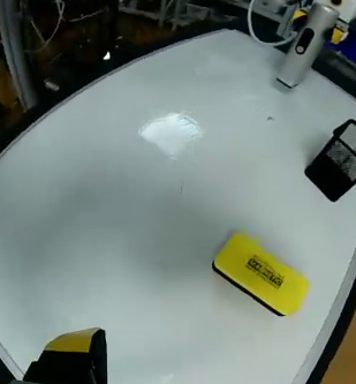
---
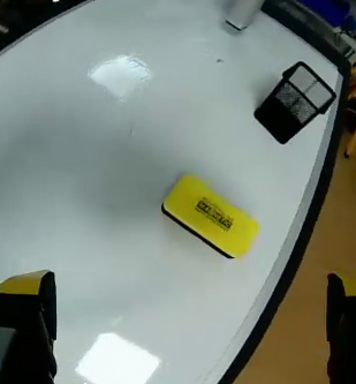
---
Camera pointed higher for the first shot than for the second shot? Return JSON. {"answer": "yes"}
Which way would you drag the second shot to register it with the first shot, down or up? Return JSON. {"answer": "down"}
